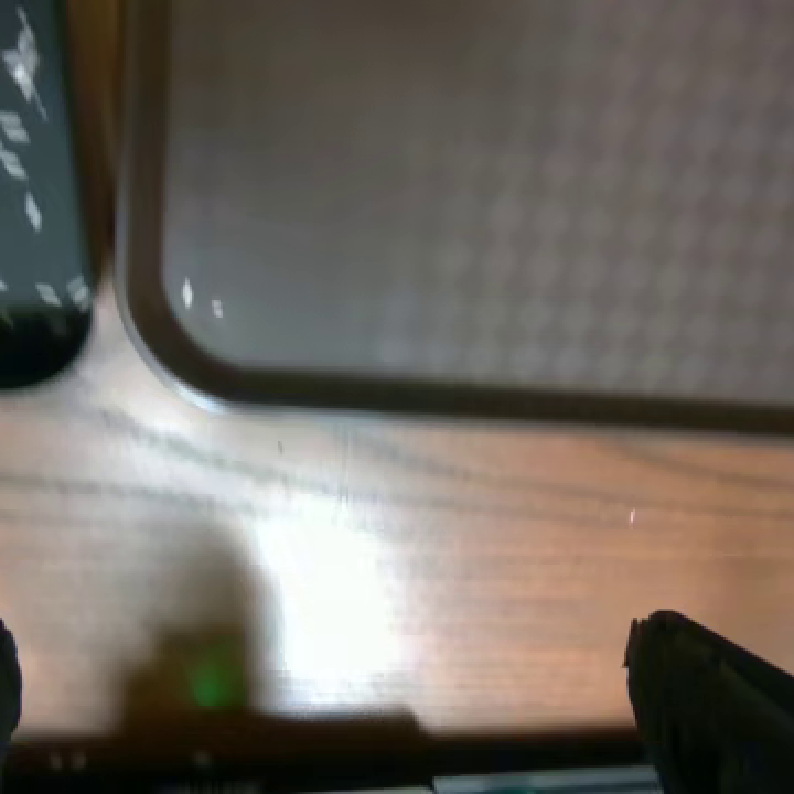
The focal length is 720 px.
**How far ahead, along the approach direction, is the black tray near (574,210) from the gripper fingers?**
~195 millimeters

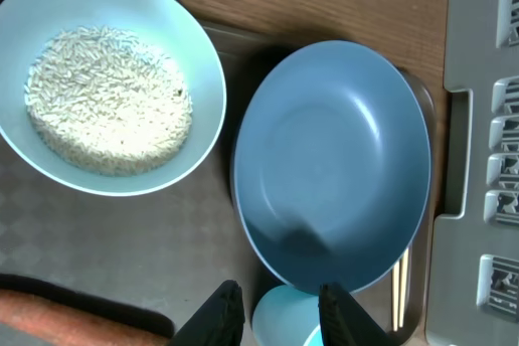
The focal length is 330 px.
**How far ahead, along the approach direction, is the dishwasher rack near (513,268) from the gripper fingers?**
~189 millimeters

